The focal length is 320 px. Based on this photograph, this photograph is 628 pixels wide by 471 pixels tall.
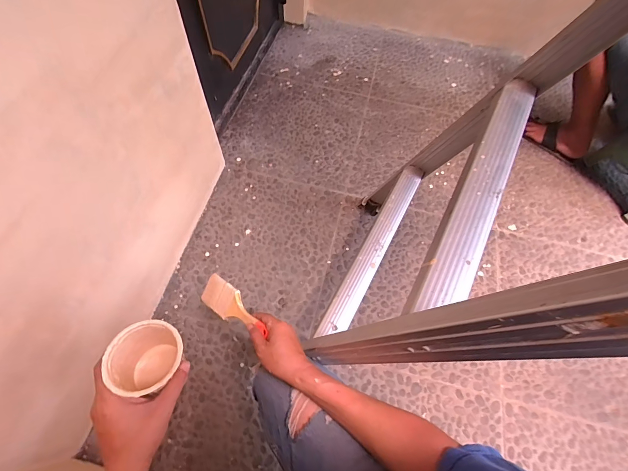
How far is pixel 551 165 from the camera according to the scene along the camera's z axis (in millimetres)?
1142

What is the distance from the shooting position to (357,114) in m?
1.190

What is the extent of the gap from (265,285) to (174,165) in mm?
386

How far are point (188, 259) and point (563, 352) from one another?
864 mm

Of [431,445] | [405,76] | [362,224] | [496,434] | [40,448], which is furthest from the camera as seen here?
[405,76]

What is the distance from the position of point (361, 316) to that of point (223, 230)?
0.471m

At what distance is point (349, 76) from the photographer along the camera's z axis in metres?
1.304

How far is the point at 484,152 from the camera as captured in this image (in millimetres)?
427

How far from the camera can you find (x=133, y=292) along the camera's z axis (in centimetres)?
71.5

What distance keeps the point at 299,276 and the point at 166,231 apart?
1.210ft

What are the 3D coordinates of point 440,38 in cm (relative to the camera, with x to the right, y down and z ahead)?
(57.7, -89.6, 144.5)

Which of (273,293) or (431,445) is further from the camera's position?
(273,293)

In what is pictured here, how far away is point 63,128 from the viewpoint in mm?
468

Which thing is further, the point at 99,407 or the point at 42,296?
the point at 42,296

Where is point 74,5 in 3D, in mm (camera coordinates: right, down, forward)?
(-331, -317, 439)

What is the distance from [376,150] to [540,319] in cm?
99.8

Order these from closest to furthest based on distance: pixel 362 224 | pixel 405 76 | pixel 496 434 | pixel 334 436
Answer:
pixel 334 436 < pixel 496 434 < pixel 362 224 < pixel 405 76

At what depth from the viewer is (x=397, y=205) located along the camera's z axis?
71.4 cm

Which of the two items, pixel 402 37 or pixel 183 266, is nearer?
pixel 183 266

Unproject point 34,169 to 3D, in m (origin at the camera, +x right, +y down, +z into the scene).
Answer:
(-0.392, -0.093, 0.447)

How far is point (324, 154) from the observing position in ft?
3.617

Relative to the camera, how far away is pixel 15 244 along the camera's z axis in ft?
1.457

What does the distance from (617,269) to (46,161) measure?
63.0 centimetres
